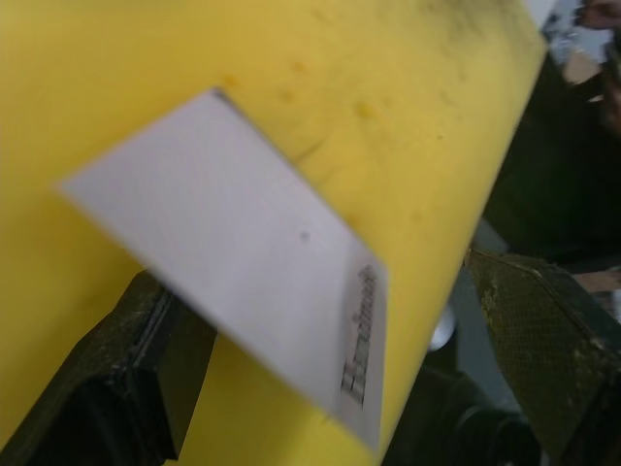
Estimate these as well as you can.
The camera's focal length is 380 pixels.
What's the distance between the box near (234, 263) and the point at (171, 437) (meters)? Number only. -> 0.032
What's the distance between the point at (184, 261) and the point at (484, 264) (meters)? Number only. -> 0.072
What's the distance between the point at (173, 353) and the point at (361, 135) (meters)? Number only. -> 0.125
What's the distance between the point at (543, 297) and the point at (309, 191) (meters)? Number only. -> 0.070
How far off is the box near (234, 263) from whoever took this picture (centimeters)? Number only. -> 7.5
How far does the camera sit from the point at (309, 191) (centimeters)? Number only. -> 11.8
